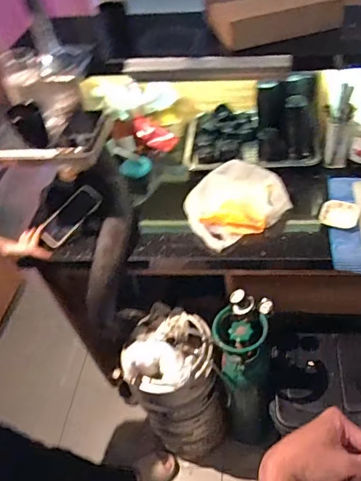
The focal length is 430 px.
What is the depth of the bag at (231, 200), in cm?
112.4
